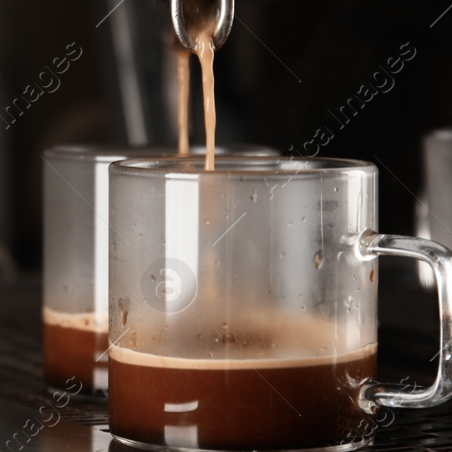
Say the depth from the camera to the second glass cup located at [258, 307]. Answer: It's about 19.6 inches away.
